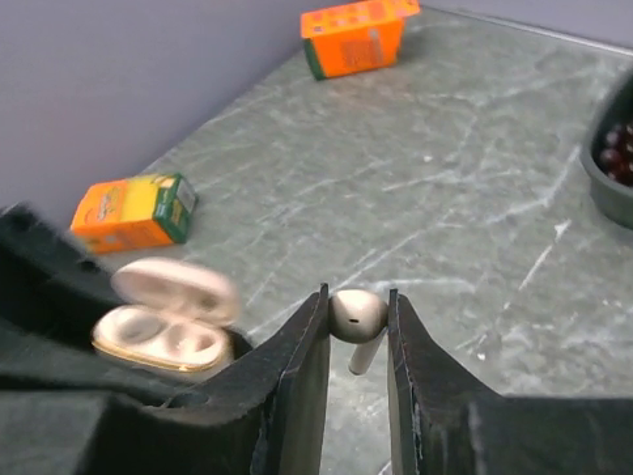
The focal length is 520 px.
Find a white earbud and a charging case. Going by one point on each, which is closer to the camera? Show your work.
White earbud: pixel (357, 310), depth ≈ 13.3 cm
Charging case: pixel (182, 301), depth ≈ 21.1 cm
Compare the depths: 13.3 < 21.1
Closer to the camera: white earbud
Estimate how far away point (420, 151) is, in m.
0.62
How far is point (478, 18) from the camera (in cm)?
77.9
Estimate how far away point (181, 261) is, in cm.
57.3
